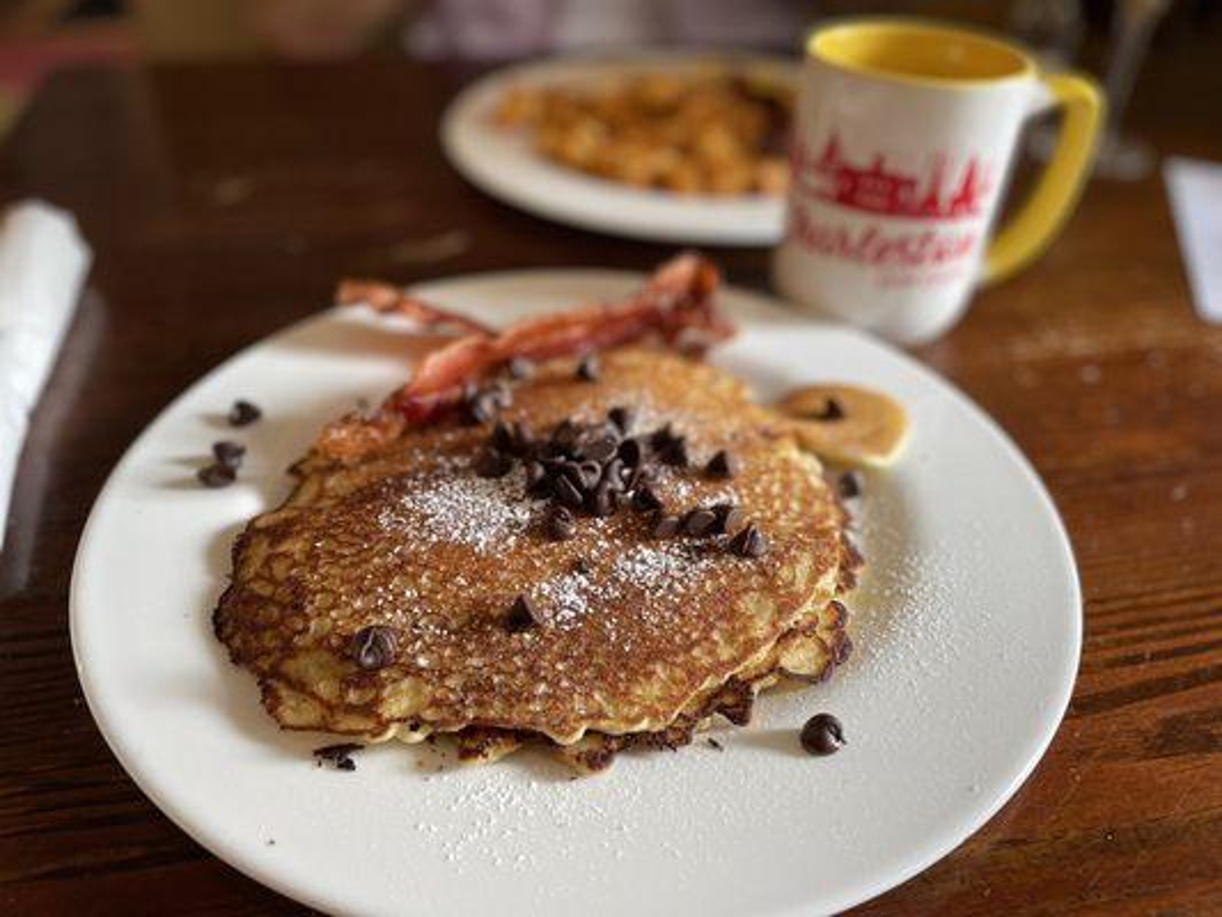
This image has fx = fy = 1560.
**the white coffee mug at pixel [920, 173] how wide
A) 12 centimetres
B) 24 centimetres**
A

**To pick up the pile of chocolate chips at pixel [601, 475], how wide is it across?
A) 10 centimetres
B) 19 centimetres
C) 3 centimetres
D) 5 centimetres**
A

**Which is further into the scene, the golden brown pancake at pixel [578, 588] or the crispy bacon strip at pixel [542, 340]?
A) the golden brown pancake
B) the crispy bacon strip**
B

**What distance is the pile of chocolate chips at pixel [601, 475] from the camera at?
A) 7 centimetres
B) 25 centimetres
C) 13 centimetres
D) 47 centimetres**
D

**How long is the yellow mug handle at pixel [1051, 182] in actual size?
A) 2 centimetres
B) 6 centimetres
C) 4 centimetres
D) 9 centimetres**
D

